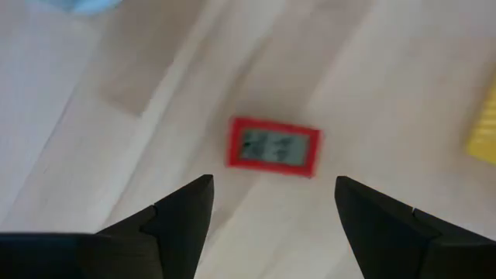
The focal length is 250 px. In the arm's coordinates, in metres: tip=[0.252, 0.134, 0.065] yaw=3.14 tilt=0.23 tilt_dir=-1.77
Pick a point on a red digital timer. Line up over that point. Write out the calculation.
Red digital timer: pixel (273, 146)
Where the gripper would land: (261, 158)
Gap right in the picture ≈ 0.008 m
Gap up in the picture ≈ 0.008 m
Picture right, in the arm's axes = (cos(yaw), sin(yaw)) = (cos(3.14), sin(3.14)) = (-1.000, 0.002)
Picture up, in the arm's axes = (-sin(yaw), cos(yaw)) = (-0.002, -1.000)
Move = gap right · picture right + gap up · picture up = 0.008 · (-1.000, 0.002) + 0.008 · (-0.002, -1.000) = (-0.008, -0.008) m
New position = tip + move = (0.252, 0.134) + (-0.008, -0.008) = (0.244, 0.126) m
Distance to move = √((-0.008)² + (-0.008)²) = 0.011 m
Lined up before the move (within 0.02 m)? 0.011 < 0.02, so yes
